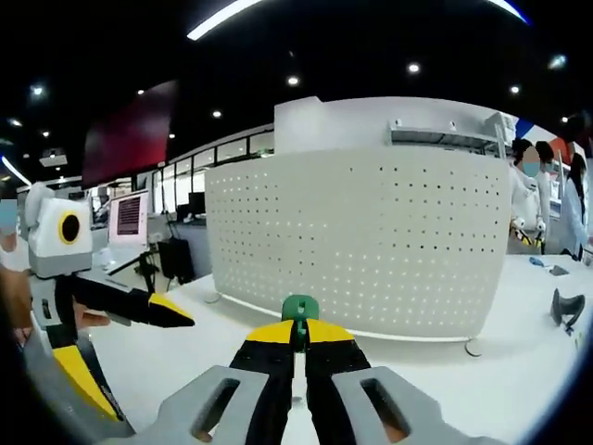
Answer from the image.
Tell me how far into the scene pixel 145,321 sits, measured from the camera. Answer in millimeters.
127 mm
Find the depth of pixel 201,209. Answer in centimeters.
264.1 cm
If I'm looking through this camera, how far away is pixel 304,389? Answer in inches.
9.1 in
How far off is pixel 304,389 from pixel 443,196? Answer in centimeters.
38.6 cm
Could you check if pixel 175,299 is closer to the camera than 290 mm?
no
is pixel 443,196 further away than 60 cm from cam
no
